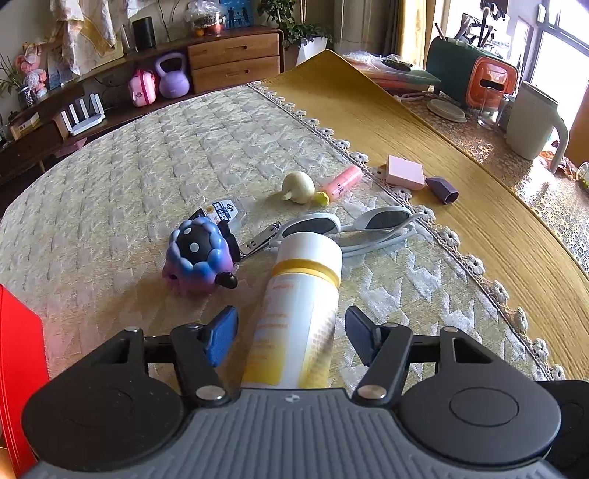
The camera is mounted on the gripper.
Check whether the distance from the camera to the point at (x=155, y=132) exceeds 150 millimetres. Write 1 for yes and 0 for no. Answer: 1
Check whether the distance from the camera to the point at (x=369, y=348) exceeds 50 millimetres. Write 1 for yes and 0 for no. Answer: 1
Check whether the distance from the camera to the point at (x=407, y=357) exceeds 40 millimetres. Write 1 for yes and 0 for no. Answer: 1
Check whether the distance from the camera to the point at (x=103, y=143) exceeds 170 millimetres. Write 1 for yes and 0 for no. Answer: 1
